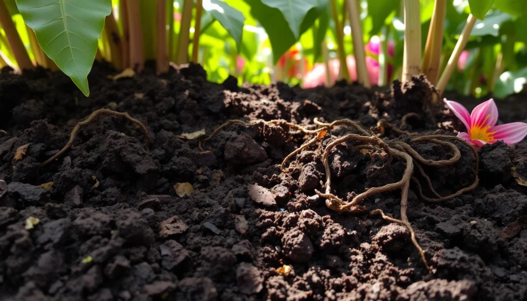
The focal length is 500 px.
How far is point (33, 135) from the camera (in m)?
0.481
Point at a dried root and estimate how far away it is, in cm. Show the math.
Pixel: (389, 153)
Edge pixels: (216, 129), (475, 184)
Size in the image = sqrt((475 - 216)^2 + (184 - 129)^2) = 265 px
Physical size ≈ 24.3 cm
Distance = focal length * physical size / size in the image = 500 * 24.3 / 265 = 45.8 cm
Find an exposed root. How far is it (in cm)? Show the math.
Pixel: (88, 121)
Edge pixels: (40, 164), (140, 121)
Size in the image = sqrt((140 - 40)^2 + (164 - 121)^2) = 109 px
Physical size ≈ 10.7 cm
Distance = focal length * physical size / size in the image = 500 * 10.7 / 109 = 49.1 cm
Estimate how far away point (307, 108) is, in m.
0.597
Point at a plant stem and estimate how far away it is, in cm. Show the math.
Pixel: (455, 54)
Edge pixels: (439, 93), (473, 16)
Size in the image = sqrt((473 - 439)^2 + (93 - 16)^2) = 84 px
Physical size ≈ 10.2 cm
Distance = focal length * physical size / size in the image = 500 * 10.2 / 84 = 60.7 cm
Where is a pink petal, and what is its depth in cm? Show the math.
Pixel: (459, 112)
Edge pixels: (445, 98), (470, 126)
Size in the image = sqrt((470 - 445)^2 + (126 - 98)^2) = 38 px
Physical size ≈ 4.1 cm
Distance = focal length * physical size / size in the image = 500 * 4.1 / 38 = 53.9 cm
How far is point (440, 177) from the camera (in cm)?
47.0
